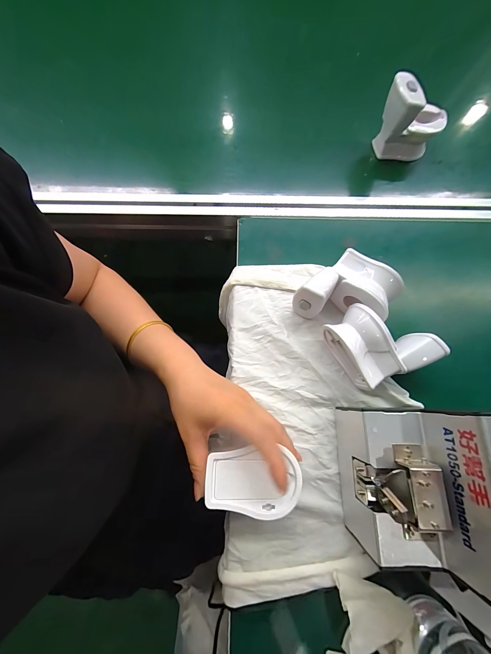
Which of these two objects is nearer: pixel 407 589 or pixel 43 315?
pixel 43 315

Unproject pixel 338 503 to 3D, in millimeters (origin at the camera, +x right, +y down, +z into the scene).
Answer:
(106, 201, 289)

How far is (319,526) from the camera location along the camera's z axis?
0.285 m

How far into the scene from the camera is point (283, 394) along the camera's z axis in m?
0.323

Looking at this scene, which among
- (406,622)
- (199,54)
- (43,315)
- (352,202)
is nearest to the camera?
(43,315)

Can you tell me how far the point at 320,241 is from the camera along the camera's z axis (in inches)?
17.59

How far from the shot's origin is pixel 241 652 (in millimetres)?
243

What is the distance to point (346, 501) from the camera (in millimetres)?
288

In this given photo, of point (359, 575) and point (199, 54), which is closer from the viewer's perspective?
point (359, 575)

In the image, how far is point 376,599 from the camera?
0.246m

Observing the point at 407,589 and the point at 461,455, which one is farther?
the point at 407,589

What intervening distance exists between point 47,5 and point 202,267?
755 millimetres

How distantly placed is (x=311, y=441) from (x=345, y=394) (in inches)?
2.85

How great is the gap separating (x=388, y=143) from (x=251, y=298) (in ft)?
1.162

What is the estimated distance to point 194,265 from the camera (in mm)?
1036

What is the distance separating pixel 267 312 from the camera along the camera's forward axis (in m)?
0.350

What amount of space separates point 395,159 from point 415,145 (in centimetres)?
3.0

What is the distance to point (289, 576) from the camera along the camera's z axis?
26.3 cm

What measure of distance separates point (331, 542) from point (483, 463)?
187 millimetres

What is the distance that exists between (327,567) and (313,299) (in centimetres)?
28.7

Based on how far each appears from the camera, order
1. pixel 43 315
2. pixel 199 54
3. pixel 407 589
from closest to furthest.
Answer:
pixel 43 315 → pixel 407 589 → pixel 199 54

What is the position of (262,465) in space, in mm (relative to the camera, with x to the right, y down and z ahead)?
(17, 133, 243)

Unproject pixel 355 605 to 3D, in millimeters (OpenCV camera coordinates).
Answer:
(107, 271, 246)
